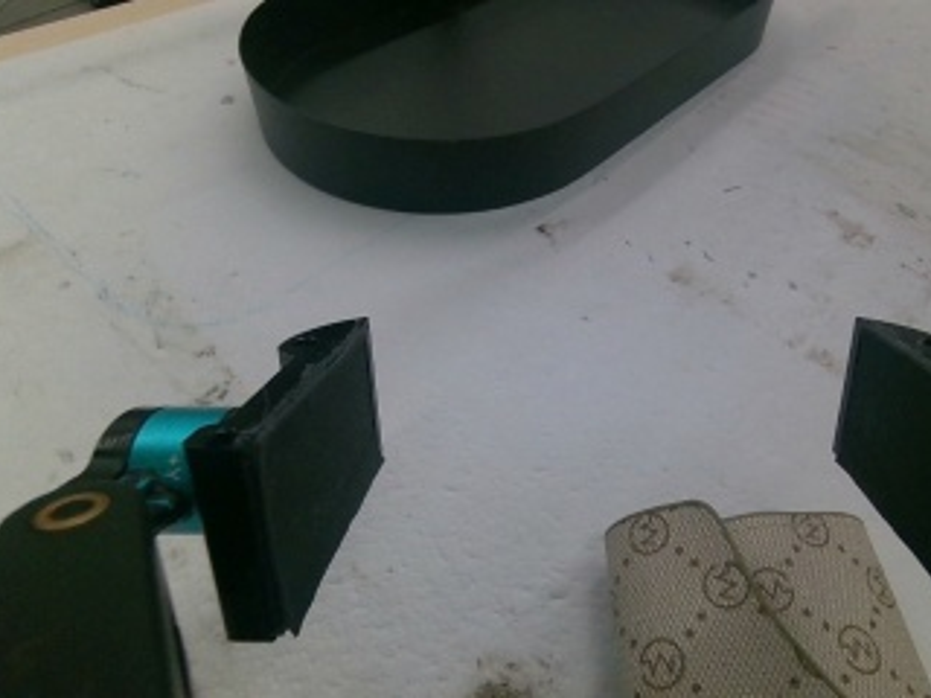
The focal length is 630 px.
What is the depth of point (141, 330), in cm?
18.4
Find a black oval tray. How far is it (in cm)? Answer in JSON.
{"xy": [443, 109], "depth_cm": 27.3}
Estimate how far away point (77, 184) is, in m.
0.226
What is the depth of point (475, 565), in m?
0.146
